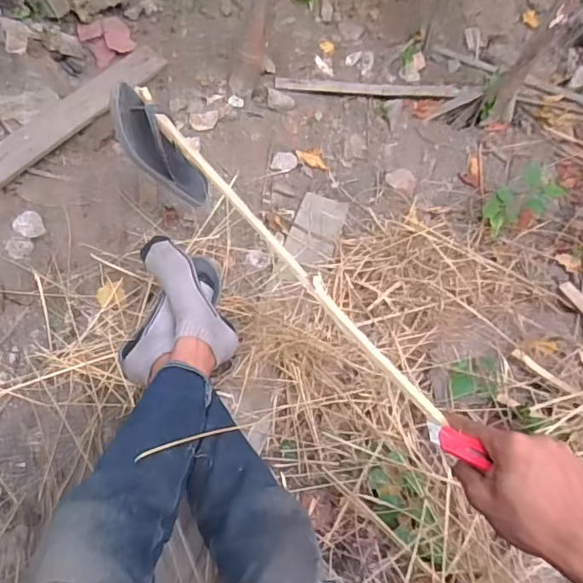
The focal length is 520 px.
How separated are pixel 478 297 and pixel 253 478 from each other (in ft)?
2.103

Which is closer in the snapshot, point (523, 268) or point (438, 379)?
point (438, 379)

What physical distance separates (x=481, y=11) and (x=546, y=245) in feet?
2.534

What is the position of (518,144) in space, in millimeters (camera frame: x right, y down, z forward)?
(564, -368, 1471)

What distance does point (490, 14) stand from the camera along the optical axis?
163.8 cm

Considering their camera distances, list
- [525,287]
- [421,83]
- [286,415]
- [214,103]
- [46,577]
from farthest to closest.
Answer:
[421,83]
[214,103]
[525,287]
[286,415]
[46,577]

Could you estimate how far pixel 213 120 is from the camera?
129.2 cm

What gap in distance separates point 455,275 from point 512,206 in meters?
0.285

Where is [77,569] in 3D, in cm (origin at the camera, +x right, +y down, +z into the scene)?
(-20.0, 26.2, 43.9)

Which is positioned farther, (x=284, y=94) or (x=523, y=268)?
(x=284, y=94)

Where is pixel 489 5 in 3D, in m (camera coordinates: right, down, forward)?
(0.536, -0.797, 1.642)

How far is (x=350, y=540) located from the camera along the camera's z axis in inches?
31.90

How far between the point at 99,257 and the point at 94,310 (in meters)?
0.113

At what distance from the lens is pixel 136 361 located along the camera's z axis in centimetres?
88.7

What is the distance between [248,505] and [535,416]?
55.0cm

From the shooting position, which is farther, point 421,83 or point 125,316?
point 421,83

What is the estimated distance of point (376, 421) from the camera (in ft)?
2.954

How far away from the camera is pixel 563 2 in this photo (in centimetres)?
125.4

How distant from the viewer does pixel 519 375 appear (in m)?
1.025

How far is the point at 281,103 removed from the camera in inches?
53.70

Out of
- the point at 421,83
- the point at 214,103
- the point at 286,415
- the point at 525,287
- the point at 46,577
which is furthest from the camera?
the point at 421,83

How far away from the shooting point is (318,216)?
1.216 meters

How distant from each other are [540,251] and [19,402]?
1.134 meters
